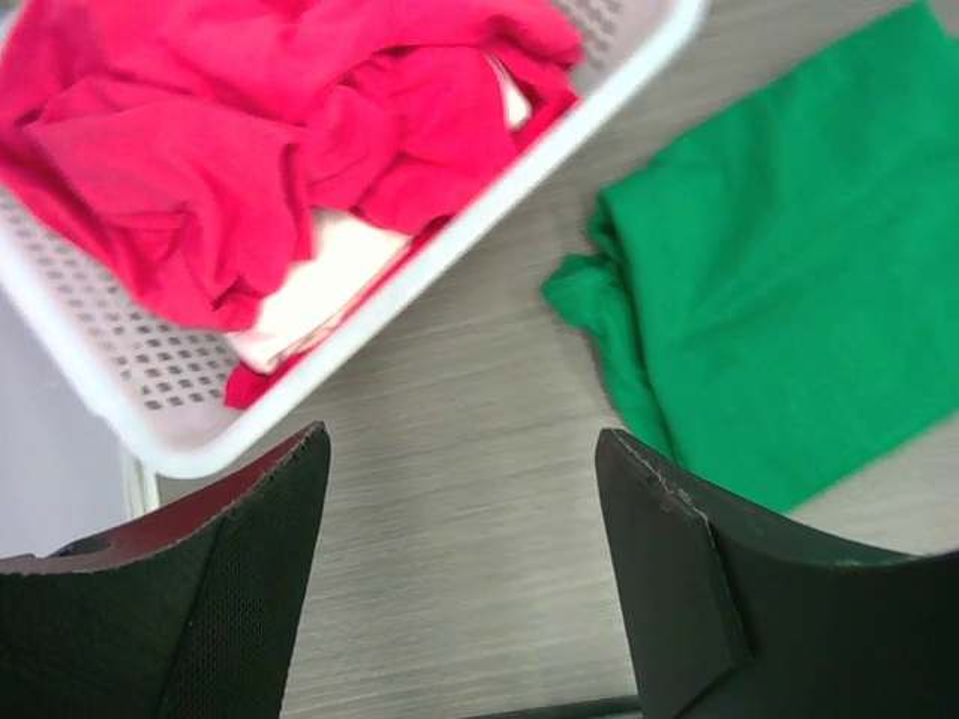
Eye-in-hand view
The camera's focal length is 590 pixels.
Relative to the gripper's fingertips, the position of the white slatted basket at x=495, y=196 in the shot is higher.
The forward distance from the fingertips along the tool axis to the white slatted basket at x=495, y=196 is 0.14 metres.
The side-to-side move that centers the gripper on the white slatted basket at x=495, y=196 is 0.01 metres to the right.
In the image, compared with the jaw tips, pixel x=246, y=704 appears lower.
